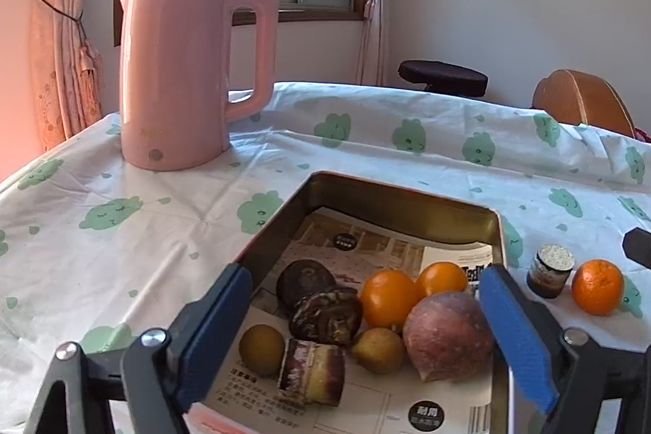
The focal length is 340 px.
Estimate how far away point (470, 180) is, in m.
0.376
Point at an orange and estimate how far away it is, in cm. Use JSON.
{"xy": [597, 286], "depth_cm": 19.3}
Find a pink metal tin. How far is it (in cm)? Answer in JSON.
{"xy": [389, 194], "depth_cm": 26.1}
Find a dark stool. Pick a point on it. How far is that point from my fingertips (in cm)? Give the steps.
Where the fingertips would meet: pixel (363, 266), depth ~ 13.1 cm
Dark stool: pixel (442, 75), depth ~ 198.6 cm
Forward = object depth - fingertip depth = 198.6 - 13.1 = 185.5 cm
Right of the fingertips ~ 48.7 cm
Down from the fingertips ~ -67.1 cm
Total distance = sqrt(forward**2 + right**2 + down**2) = sqrt(185.5**2 + 48.7**2 + (-67.1)**2) = 203.2 cm
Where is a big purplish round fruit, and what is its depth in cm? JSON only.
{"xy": [447, 337], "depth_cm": 14.2}
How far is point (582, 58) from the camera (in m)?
2.003
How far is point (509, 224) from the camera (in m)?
0.297
